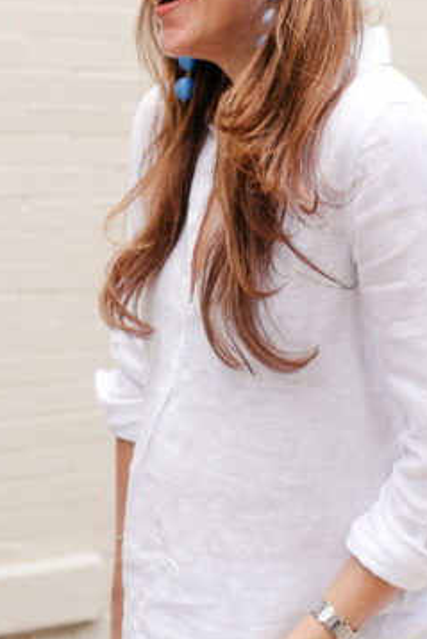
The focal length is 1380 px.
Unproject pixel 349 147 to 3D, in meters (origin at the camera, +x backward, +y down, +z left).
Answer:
(-1.43, -0.18, -0.14)

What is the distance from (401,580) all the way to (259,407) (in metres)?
0.24

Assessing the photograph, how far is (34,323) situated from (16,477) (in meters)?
0.44

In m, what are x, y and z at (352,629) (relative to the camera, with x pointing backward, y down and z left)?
(-1.46, 0.33, -0.15)

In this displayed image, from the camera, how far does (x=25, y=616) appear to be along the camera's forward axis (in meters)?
3.92

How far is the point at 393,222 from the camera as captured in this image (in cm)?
140

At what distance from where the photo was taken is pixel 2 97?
3.70m

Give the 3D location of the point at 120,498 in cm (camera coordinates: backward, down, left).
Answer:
(-196, 25, 13)

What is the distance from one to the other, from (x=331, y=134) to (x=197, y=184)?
271mm

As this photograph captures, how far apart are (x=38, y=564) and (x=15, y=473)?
0.90ft

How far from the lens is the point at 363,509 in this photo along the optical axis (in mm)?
1545

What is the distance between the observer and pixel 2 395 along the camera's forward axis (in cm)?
383

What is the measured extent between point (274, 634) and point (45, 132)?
8.05ft

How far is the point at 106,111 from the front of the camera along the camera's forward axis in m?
3.85

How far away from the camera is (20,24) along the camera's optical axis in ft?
12.1

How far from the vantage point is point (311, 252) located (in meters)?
1.48

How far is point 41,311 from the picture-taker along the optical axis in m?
3.84

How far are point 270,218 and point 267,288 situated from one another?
0.08m
